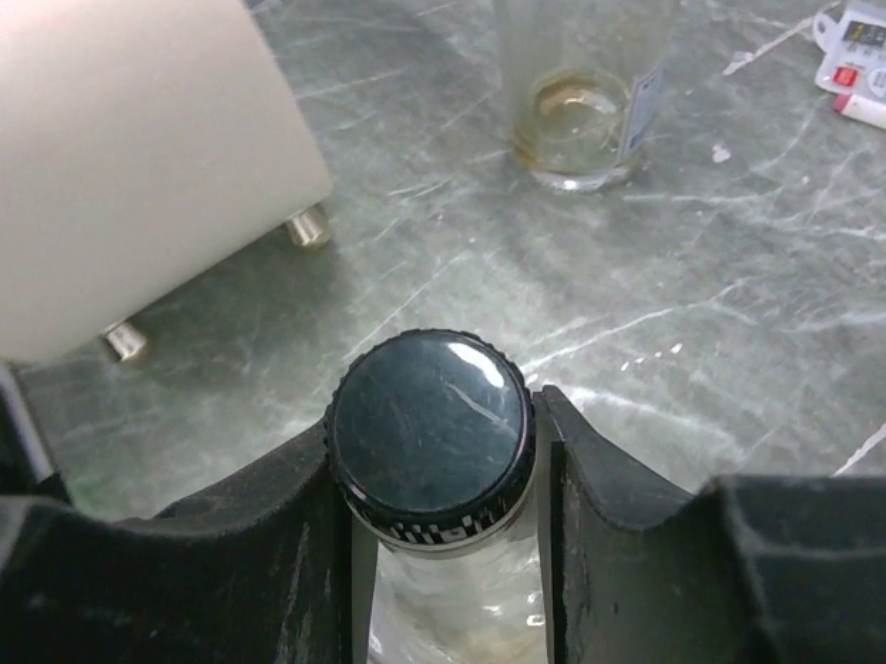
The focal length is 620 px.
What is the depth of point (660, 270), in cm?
36.4
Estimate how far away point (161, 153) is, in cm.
23.8
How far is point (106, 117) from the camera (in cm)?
21.5
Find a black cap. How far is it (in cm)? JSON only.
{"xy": [430, 411], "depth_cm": 9.4}
